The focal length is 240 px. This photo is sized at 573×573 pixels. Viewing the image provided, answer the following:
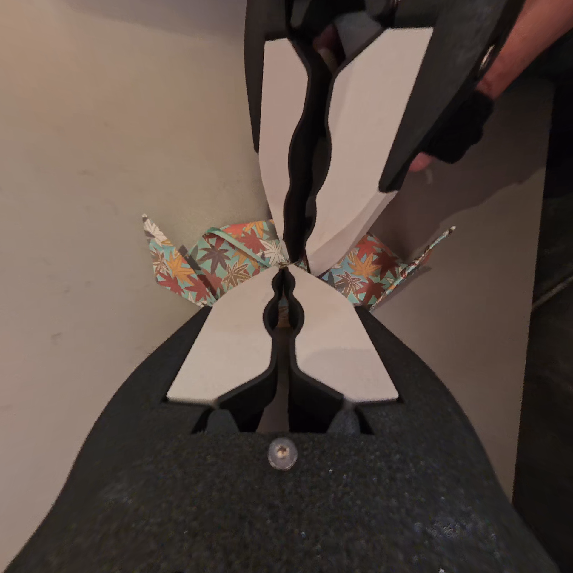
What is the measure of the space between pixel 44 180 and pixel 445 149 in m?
0.216

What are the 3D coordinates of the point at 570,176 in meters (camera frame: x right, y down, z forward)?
(0.202, -0.078, 0.172)

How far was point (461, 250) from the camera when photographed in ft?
0.496

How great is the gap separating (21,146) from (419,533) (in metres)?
0.248

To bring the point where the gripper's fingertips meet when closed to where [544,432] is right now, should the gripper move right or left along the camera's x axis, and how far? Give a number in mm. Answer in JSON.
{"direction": "right", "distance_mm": 160}

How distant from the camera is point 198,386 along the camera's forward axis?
0.217ft

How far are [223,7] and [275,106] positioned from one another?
132 millimetres

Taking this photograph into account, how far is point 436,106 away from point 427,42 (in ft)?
0.051

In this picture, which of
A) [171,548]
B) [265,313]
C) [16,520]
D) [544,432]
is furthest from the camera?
[544,432]

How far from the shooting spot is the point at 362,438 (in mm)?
51

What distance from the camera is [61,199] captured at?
14.6 cm

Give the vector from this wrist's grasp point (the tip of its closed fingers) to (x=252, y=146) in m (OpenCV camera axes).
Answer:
(-0.021, -0.079, 0.010)

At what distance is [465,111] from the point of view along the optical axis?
0.083 meters

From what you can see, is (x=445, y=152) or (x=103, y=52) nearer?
(x=445, y=152)

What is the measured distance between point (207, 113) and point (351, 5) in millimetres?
104

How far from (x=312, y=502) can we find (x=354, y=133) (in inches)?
3.95

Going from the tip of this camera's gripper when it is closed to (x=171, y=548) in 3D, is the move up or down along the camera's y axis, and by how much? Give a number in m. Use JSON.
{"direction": "down", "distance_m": 0.051}

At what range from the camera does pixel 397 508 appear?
42mm

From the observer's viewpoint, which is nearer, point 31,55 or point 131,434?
point 131,434

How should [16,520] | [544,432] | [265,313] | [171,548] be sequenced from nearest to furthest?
1. [171,548]
2. [265,313]
3. [16,520]
4. [544,432]

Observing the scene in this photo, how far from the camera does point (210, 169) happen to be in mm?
151

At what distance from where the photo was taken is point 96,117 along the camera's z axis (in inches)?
5.96

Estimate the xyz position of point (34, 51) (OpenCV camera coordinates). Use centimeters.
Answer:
(-16.1, -15.0, 15.4)

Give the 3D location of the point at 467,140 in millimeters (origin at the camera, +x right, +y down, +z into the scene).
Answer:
(70, -56, 92)

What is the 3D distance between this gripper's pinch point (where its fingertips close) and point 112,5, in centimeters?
21.0

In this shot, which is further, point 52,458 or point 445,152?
point 52,458

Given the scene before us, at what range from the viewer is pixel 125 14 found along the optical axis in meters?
0.158
